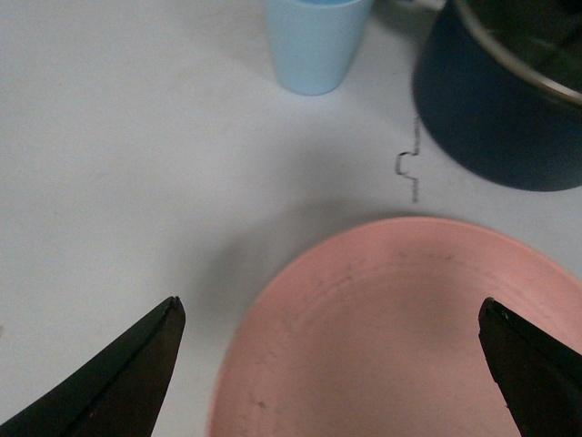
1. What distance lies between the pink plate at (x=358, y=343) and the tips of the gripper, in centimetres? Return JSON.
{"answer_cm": 12.1}
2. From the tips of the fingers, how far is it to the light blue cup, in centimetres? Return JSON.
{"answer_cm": 18.0}
